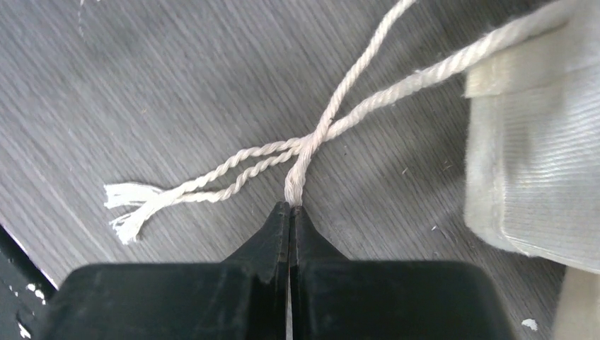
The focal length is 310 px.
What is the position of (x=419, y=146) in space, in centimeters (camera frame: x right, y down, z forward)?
(6.2, -1.4, 15.4)

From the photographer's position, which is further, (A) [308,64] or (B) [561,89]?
(A) [308,64]

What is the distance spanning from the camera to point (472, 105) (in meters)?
0.090

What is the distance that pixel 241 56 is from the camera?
0.464 feet

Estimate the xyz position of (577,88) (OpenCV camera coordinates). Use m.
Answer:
(0.055, -0.017, 0.060)

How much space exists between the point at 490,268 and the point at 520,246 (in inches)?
3.97

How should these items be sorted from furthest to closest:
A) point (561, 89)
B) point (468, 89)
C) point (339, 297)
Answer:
1. point (468, 89)
2. point (561, 89)
3. point (339, 297)

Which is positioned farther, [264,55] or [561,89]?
[264,55]

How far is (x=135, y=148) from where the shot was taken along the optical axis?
0.467ft

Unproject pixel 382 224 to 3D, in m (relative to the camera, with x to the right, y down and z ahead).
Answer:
(0.044, 0.026, 0.157)

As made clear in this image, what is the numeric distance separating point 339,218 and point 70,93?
0.455ft

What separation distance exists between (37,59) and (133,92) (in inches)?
1.68

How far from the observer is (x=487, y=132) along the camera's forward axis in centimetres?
8.6

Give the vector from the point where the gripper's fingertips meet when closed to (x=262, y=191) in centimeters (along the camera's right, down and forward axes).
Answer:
(-1.3, -0.9, 0.0)

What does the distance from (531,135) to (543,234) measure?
0.081 ft

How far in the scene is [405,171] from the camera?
0.155 meters

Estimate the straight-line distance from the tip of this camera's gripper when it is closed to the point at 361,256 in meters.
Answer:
0.045

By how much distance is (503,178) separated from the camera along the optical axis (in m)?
0.082

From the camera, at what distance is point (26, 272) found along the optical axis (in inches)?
5.69

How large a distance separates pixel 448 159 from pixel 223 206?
116mm

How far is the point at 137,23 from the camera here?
0.136 metres

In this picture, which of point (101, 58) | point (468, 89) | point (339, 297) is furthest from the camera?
point (101, 58)

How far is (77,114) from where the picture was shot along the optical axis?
0.138 metres

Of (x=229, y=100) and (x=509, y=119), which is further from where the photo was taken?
(x=229, y=100)

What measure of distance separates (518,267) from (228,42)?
0.192m

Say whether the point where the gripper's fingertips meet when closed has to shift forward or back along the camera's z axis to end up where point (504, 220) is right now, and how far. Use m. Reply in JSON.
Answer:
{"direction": "back", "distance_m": 0.067}

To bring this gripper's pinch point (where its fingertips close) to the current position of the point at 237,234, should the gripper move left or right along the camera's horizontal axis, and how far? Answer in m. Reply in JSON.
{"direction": "left", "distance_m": 0.026}
